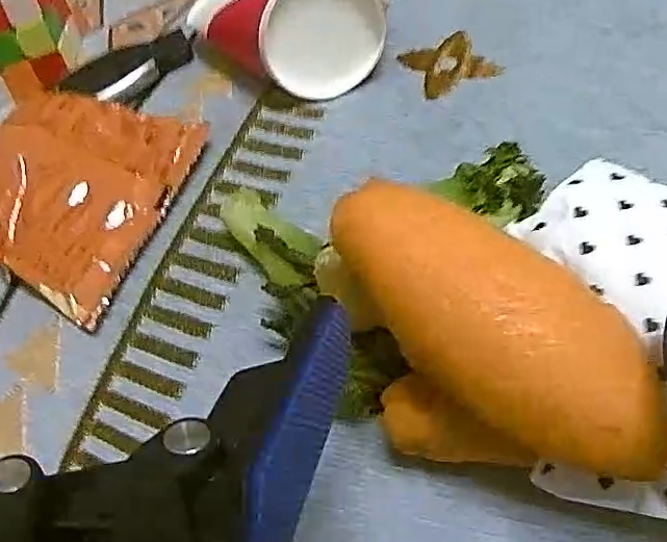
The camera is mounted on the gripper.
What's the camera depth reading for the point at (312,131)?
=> 236 mm
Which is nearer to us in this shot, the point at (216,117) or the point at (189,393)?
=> The point at (189,393)
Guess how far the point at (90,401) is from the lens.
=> 189 mm
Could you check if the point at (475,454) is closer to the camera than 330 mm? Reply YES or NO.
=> YES
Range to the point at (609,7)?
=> 246 mm
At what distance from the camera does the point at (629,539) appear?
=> 134 mm
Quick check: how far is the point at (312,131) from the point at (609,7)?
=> 143 mm
